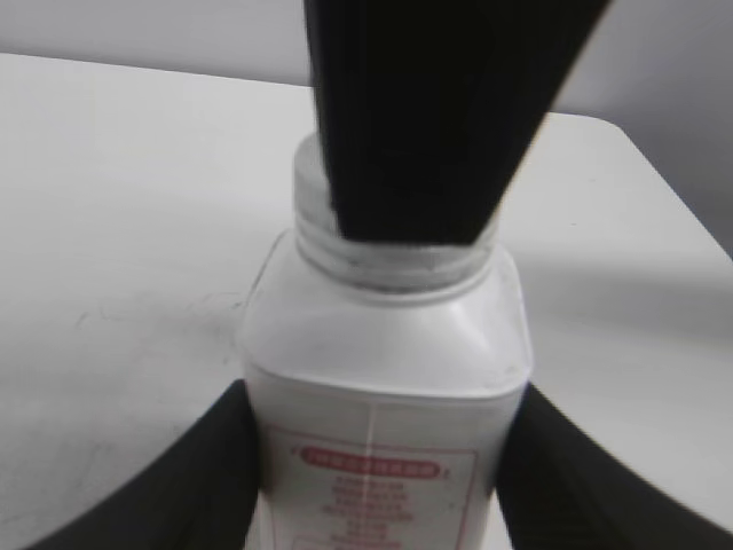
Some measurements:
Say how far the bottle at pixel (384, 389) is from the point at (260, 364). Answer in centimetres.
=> 2.2
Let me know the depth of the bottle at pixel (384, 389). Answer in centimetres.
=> 9.6
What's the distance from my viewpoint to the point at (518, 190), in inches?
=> 15.5
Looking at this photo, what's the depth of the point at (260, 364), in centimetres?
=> 10.0
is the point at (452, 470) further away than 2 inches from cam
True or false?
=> true
